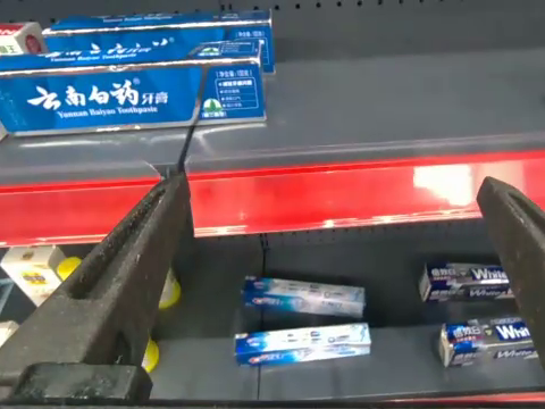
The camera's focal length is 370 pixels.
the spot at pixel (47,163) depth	25 centimeters.
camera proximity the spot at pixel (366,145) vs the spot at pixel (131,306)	The spot at pixel (131,306).
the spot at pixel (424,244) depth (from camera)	69 centimeters.
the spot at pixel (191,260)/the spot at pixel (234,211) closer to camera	The spot at pixel (234,211).
